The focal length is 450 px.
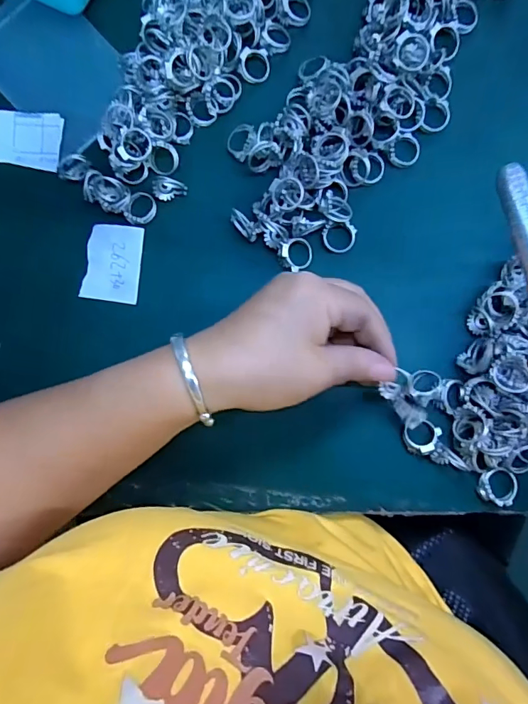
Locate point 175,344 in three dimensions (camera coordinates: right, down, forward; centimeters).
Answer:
(-4.6, -0.4, 23.4)

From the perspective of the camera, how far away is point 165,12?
0.288 m

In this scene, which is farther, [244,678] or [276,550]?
[276,550]

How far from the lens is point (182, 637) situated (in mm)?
150

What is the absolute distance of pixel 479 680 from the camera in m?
0.181

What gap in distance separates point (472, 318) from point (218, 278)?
0.169 m

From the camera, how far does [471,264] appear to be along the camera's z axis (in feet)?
1.024

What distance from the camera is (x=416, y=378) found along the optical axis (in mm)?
291

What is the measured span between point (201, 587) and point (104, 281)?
21.6cm

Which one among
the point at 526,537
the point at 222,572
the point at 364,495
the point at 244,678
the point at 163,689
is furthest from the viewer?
the point at 526,537

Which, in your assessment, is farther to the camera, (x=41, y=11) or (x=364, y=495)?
(x=41, y=11)

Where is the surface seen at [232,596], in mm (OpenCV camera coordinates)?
(-12, 94, 173)

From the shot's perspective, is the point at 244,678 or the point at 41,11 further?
the point at 41,11

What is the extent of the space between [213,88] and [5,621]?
1.018 feet

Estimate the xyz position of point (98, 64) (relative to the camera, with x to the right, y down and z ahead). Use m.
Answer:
(-0.117, -0.202, 0.320)

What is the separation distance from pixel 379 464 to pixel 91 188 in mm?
260

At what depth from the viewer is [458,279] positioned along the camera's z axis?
0.315m

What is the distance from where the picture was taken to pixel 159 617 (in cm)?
15.3

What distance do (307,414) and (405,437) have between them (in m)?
0.064

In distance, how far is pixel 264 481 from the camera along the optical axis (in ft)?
0.964

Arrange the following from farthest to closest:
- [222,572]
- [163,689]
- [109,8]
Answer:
[109,8] > [222,572] > [163,689]

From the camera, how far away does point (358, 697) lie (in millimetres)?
160

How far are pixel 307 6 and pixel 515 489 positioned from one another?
1.145ft
